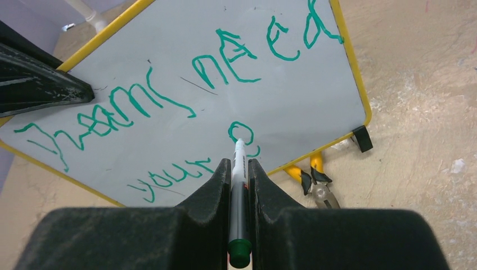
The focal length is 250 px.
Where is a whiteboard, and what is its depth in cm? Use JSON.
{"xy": [202, 82], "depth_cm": 19.7}
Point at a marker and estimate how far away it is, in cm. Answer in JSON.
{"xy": [239, 247], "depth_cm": 8.2}
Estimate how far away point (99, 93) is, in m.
0.192
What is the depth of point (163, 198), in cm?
28.9
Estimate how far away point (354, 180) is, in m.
0.265
